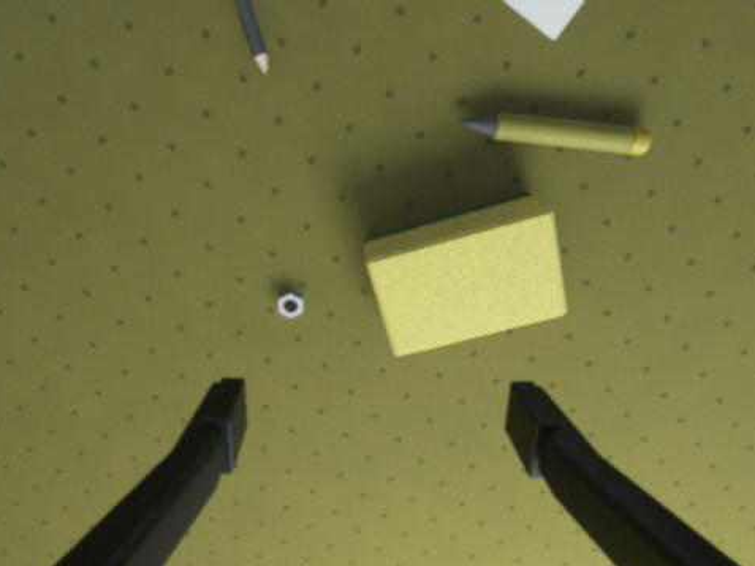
the spot at (588,391) left-right relation to gripper:
Right.
nearest to tool tip (the sponge at (467,274) vs the marker at (562,132)):
The sponge.
fingertip-to-spot at (436,514) displacement:
0.06 m right; 0.19 m down; 0.16 m forward.
the nut at (287,309) L-R distance from jaws:
0.04 m left.
the nut at (287,309) depth along approach from the jaw tips:
0.14 m.
